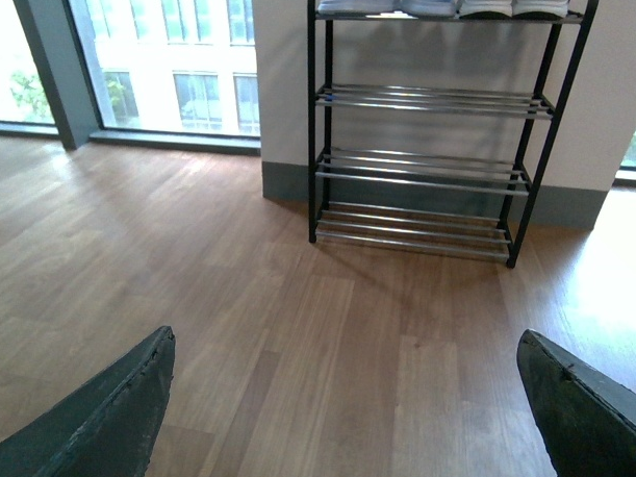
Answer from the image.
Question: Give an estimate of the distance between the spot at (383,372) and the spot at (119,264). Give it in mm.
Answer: 715mm.

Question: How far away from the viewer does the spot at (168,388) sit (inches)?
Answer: 3.7in.

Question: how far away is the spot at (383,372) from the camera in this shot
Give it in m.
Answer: 0.754m.

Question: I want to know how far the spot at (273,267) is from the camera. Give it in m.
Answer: 1.021m.

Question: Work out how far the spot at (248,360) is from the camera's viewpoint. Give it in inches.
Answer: 30.6in.

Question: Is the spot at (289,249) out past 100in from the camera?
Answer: No.

